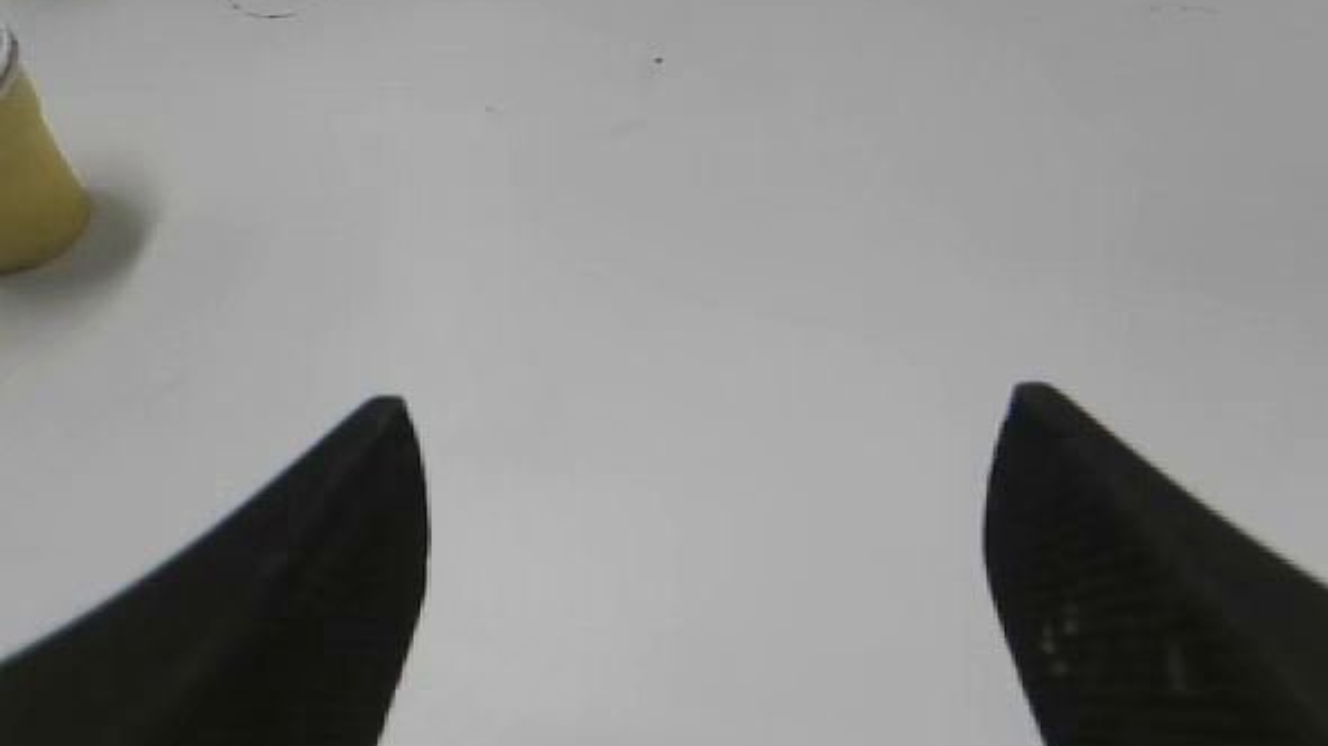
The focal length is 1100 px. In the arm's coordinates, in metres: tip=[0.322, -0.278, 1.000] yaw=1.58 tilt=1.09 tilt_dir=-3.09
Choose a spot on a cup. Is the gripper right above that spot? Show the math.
Cup: pixel (28, 194)
Going straight down, the gripper lands: below the picture
Offset right in the picture ≈ -0.259 m
Offset up in the picture ≈ 0.215 m
Picture right, in the arm's axes = (cos(yaw), sin(yaw)) = (cos(1.58), sin(1.58)) = (-0.009, 1.000)
Picture up, in the arm's axes = (-sin(yaw), cos(yaw)) = (-1.000, -0.009)
Move = offset right · picture right + offset up · picture up = -0.259 · (-0.009, 1.000) + 0.215 · (-1.000, -0.009) = (-0.213, -0.261) m
Goal = tip + move = (0.322, -0.278) + (-0.213, -0.261) = (0.109, -0.539) m
Length of the move = √((-0.213)² + (-0.261)²) = 0.337 m
Lined up (within 0.02 m)? 0.337 ≥ 0.02, so no
